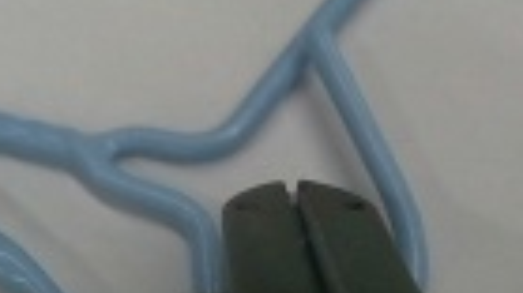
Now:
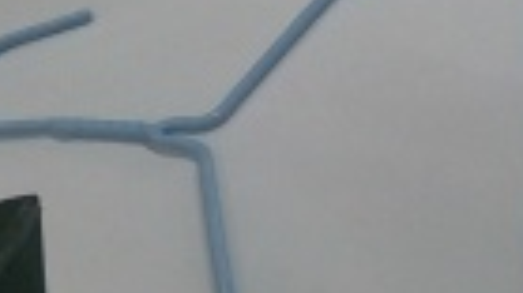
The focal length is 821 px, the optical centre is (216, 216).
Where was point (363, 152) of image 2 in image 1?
[514, 266]
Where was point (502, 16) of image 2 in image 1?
out of view
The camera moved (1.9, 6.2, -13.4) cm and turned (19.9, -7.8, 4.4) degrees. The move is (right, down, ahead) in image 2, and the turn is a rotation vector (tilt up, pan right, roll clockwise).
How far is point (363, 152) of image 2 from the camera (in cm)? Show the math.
Same point in image 1: (514, 266)
Lens distortion: small
With the camera's turn undone = (514, 266) rotated by (-19.9, 7.8, -4.4) degrees = (697, 552)
Disparity in y = 552 − 152 = 400 px
Pixels from centre = 552 − 216 = 336 px
Depth = (focal length × move down − pixels from centre × move ahead) ÷ disparity = (821 × 6.2 − 336 × (-13.4)) ÷ 400 = (5090.2 − (-4502.4)) ÷ 400 = 9592.6 ÷ 400 = 24.0 cm
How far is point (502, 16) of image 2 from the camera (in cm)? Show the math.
Same point in image 1: out of view, so can't triangulate
Estimated depth ≈ 25.8 cm
